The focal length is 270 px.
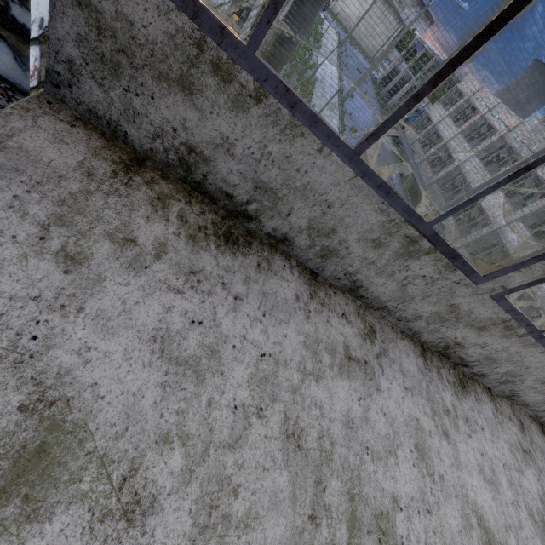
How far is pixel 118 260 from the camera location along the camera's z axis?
4.33 ft

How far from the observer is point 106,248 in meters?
1.31

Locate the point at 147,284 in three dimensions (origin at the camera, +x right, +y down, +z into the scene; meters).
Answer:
(-0.62, 0.06, 1.35)

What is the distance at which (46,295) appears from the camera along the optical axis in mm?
1080

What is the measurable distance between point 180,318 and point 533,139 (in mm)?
29282

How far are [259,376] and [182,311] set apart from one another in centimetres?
55

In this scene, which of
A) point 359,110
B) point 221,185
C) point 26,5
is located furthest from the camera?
point 359,110

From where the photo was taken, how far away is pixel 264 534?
1.17m

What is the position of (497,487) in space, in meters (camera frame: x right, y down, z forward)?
(2.06, 1.96, 2.49)

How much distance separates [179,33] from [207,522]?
6.75ft

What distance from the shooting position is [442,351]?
2.95 m

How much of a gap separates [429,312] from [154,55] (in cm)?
269

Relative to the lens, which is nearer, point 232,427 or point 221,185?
point 232,427

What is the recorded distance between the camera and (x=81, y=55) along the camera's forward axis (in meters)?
1.34

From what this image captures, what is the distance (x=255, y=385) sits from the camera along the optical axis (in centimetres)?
146

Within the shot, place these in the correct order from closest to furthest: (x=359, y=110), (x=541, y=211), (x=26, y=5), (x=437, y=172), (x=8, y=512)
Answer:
(x=8, y=512), (x=26, y=5), (x=541, y=211), (x=359, y=110), (x=437, y=172)

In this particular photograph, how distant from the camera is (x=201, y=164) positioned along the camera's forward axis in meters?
1.69

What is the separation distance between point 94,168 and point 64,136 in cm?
22

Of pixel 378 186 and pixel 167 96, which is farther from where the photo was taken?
pixel 378 186

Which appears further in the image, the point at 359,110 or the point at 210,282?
the point at 359,110

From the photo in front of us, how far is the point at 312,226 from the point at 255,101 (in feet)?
2.81

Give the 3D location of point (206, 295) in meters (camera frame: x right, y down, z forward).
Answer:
(-0.37, 0.13, 1.53)

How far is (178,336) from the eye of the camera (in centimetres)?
133
